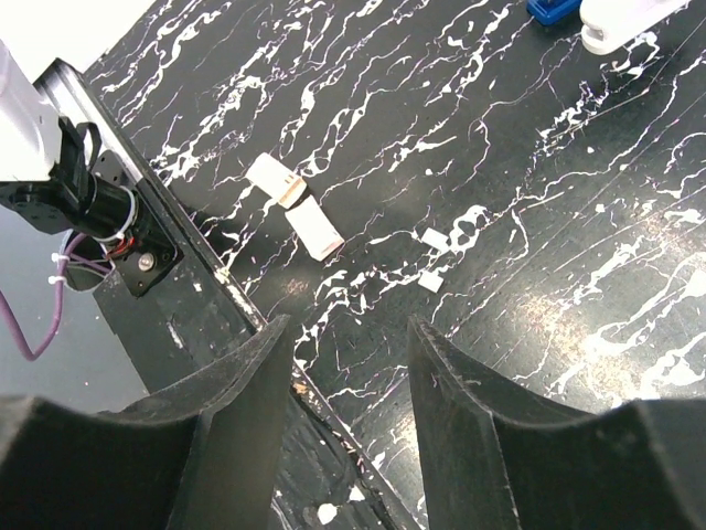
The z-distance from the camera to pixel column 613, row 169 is 32.3 cm.
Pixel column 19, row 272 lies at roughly 53.3 cm from the camera.
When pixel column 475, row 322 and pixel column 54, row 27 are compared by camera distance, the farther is pixel column 54, row 27.
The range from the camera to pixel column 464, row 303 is 33.6 cm.
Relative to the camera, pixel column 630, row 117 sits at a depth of 32.9 cm.
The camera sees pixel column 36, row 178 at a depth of 34.6 cm.
